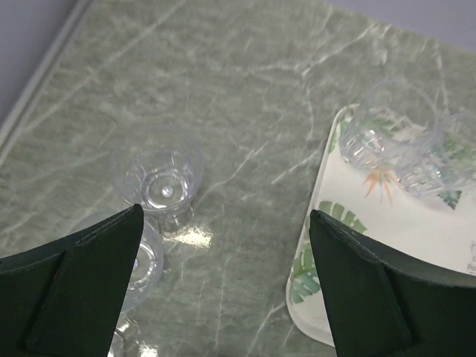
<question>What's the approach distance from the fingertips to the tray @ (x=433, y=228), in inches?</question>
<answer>around 4.4 inches</answer>
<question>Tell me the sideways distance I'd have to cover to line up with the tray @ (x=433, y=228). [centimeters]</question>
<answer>right: 25.9 centimeters</answer>
